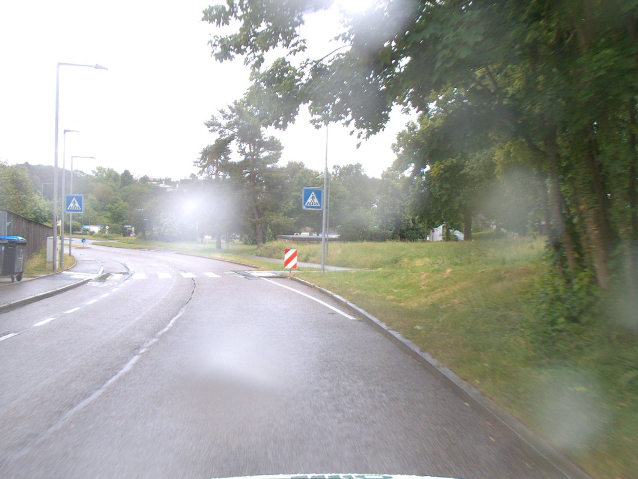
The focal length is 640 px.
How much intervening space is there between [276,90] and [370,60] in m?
4.81

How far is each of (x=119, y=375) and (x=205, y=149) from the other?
2892 inches

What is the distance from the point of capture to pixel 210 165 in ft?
251

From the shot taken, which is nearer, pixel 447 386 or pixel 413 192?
pixel 447 386

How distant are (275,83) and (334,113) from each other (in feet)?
6.46

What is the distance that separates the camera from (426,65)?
25.3 ft

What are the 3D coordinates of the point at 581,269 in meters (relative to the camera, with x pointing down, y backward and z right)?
(0.39, -8.79, 3.55)

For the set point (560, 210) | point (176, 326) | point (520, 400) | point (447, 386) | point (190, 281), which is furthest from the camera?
point (190, 281)

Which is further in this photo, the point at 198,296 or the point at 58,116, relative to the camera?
the point at 58,116

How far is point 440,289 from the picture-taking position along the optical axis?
17.3 metres

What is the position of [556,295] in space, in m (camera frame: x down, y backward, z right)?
(0.75, -9.20, 3.38)

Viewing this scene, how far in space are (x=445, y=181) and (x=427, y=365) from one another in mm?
42015

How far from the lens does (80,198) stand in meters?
30.1

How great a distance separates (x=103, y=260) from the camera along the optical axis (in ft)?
99.9

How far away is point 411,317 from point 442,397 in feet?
15.7

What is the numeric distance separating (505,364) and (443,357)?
866mm

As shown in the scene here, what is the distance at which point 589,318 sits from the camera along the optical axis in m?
8.43

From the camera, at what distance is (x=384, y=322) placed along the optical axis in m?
11.1

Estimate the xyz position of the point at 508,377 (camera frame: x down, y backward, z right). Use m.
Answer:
(1.29, -6.36, 1.86)

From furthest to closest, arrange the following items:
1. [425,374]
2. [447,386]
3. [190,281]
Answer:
[190,281] > [425,374] > [447,386]

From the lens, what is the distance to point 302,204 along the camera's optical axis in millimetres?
24949

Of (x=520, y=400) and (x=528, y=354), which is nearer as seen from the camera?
(x=520, y=400)

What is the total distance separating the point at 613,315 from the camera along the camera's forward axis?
25.8 ft
